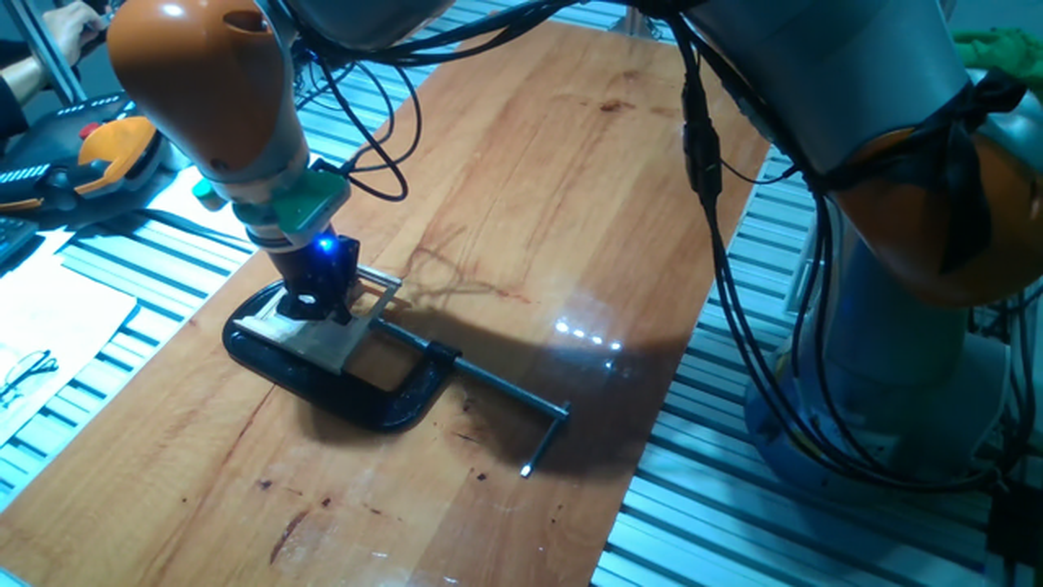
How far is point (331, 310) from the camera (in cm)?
88.3
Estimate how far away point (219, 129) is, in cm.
61.8
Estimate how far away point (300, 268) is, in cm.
79.5
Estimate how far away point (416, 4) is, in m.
0.520
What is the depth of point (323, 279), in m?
0.840
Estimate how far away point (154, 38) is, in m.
0.559
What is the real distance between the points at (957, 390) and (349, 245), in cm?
64.1
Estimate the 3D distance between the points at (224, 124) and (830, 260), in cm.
54.8
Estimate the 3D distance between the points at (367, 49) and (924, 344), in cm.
52.1
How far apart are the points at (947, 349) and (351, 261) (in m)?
0.623
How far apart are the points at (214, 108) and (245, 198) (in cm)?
11.9
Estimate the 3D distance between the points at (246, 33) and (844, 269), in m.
0.550
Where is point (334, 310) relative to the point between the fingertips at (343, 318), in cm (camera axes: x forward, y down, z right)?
-4.0, -1.1, 0.0
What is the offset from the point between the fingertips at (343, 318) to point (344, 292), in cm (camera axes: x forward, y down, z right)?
-3.5, -3.2, 1.0
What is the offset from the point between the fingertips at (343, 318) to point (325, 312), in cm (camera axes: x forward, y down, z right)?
-5.5, -0.9, -0.8
